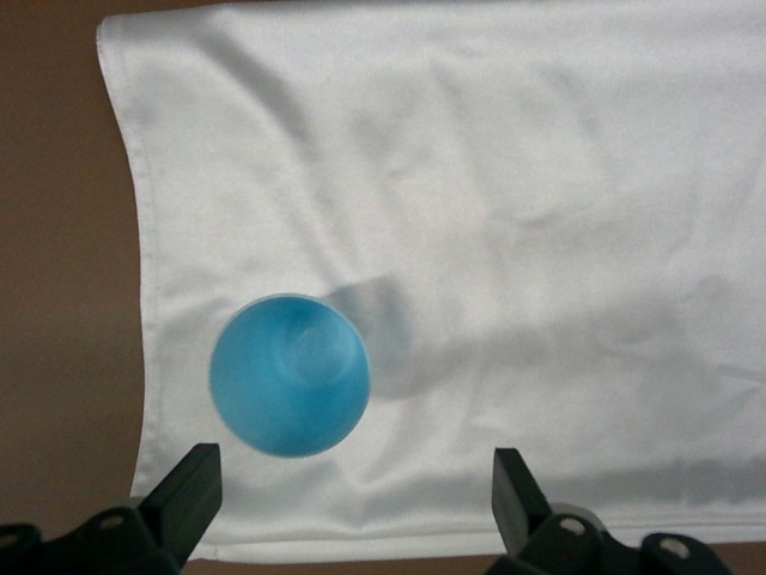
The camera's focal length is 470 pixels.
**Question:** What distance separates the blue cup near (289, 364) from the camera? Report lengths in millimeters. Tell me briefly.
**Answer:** About 281 millimeters.

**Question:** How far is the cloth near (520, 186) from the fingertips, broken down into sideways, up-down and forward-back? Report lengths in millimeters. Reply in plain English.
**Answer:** 94 millimeters right, 117 millimeters up and 137 millimeters forward to reach the cloth near (520, 186).

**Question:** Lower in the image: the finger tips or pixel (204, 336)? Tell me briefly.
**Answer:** The finger tips are lower in the image.

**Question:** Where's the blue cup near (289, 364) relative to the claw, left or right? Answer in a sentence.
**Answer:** I'm going with left.

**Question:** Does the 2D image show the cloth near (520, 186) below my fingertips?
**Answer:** No.

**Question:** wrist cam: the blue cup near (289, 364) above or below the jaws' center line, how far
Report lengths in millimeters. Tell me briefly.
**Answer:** Target offset 8 millimeters up.

